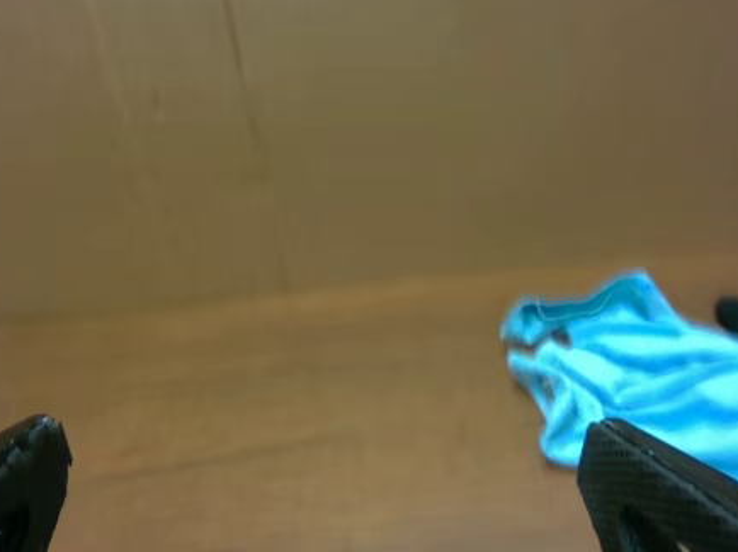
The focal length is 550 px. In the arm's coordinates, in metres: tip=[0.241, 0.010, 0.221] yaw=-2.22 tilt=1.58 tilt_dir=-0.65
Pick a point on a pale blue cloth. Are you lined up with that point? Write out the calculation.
Pale blue cloth: pixel (723, 393)
Where the gripper would land if lowered straight down: below the picture
Error right in the picture ≈ 0.234 m
Error up in the picture ≈ 0.218 m
Picture right, in the arm's axes = (cos(yaw), sin(yaw)) = (cos(-2.22), sin(-2.22)) = (-0.605, -0.797)
Picture up, in the arm's axes = (-sin(yaw), cos(yaw)) = (0.797, -0.605)
Move = error right * picture right + error up * picture up = 0.234 * (-0.605, -0.797) + 0.218 * (0.797, -0.605) = (0.032, -0.318) m
Target = tip + move = (0.241, 0.010) + (0.032, -0.318) = (0.273, -0.308) m
Distance to move = sqrt(0.032^2 + (-0.318)^2) = 0.320 m
Lined up (within 0.02 m)? 0.320 >= 0.02, so no
